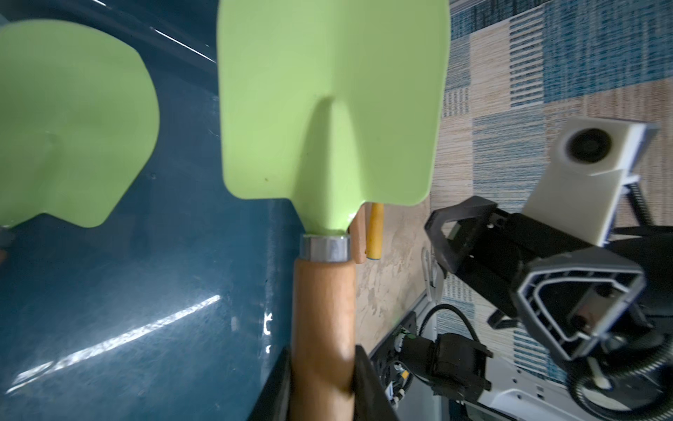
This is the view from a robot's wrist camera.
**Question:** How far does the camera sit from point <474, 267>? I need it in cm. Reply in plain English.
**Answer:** From where the picture was taken, point <474, 267> is about 20.1 cm away.

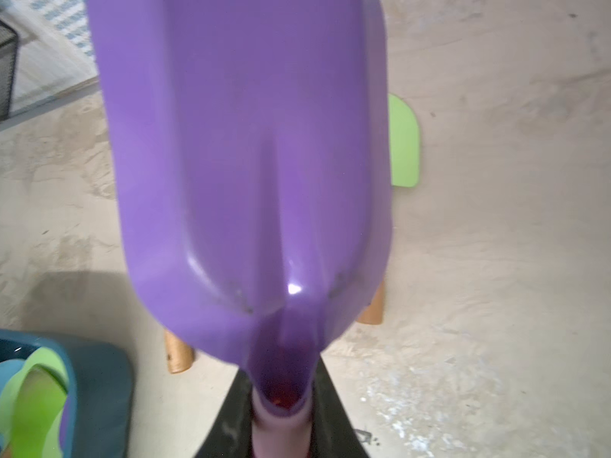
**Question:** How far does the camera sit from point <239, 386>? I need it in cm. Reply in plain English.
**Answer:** From where the picture was taken, point <239, 386> is about 7.5 cm away.

